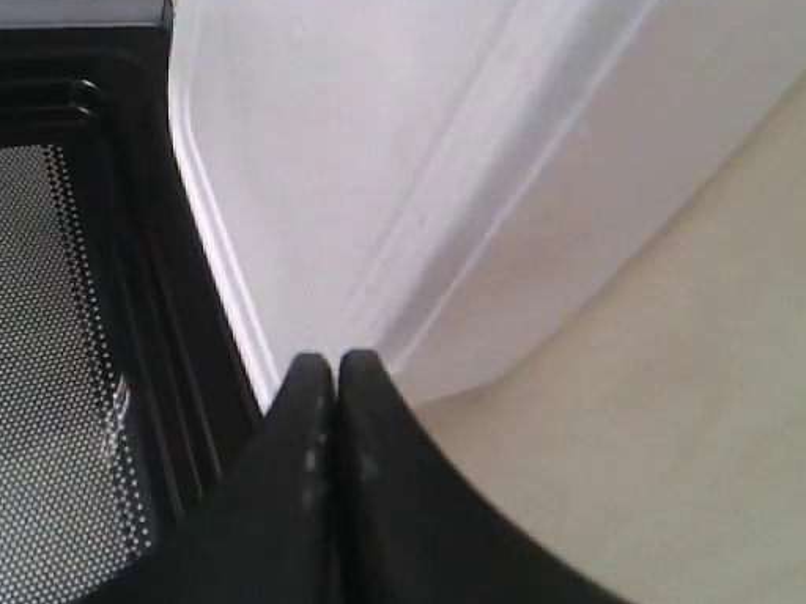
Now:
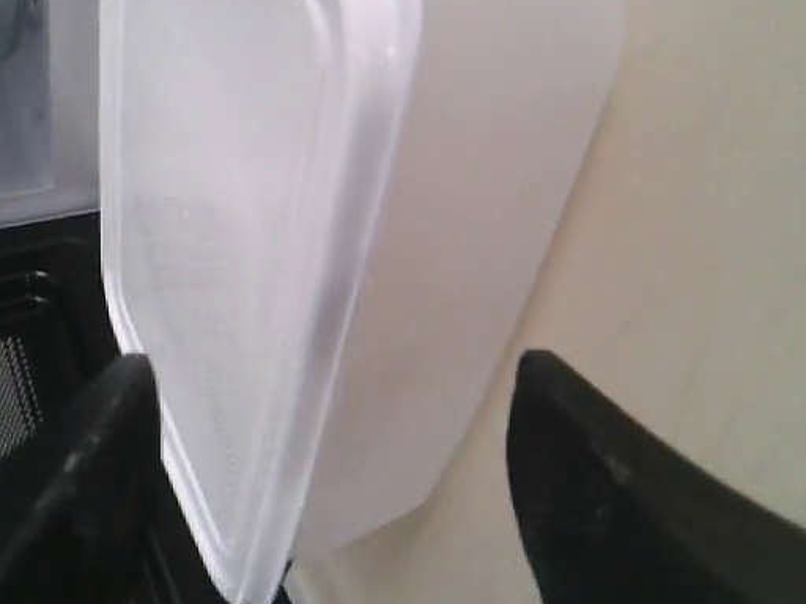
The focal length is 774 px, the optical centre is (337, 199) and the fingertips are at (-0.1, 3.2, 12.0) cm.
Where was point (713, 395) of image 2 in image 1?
out of view
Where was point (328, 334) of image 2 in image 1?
[501, 184]
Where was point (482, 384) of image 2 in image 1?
[602, 278]
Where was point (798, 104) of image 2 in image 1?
out of view
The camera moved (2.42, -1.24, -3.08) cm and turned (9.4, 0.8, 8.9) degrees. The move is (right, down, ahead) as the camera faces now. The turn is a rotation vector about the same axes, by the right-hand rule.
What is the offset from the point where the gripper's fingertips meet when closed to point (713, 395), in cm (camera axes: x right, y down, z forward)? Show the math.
Match in image 1: out of view, so can't triangulate
Depth ≈ 14.0 cm
Right of the camera = (x - centre x) * depth / focal length = (713 - 337) * 14.0 / 774 = 6.8 cm
Down from the camera = (y - centre y) * depth / focal length = (395 - 199) * 14.0 / 774 = 3.5 cm
From the fingertips = (right, down, depth) - fingertips = (6.8, 3.5, 14.0) - (-0.1, 3.2, 12.0) = (6.9, 0.3, 2.0) cm
If I closed now, would that point be between the fingertips? no
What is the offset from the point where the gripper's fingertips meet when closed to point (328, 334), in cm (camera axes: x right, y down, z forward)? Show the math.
Match in image 1: (501, 184)
Lens distortion: small
Without the rotation = (501, 184) rotated by (-9.4, -0.8, -8.9) degrees = (497, 286)
Shift in x = 497 - 328 = 169 px
Pixels from centre = 497 - 337 = 160 px
Depth = (focal length * move right - pixels from centre * move ahead) / shift = (774 * 2.42 - 160 * (-3.08)) / 169 = (1873.08 - (-492.8)) / 169 = 2365.88 / 169 = 14.0 cm
Right of the camera = (x - centre x) * depth / focal length = (328 - 337) * 14.0 / 774 = -0.2 cm
Down from the camera = (y - centre y) * depth / focal length = (334 - 199) * 14.0 / 774 = 2.4 cm
From the fingertips = (right, down, depth) - fingertips = (-0.2, 2.4, 14.0) - (-0.1, 3.2, 12.0) = (-0.1, -0.8, 2.0) cm
If I closed now, would that point be between the fingertips? no
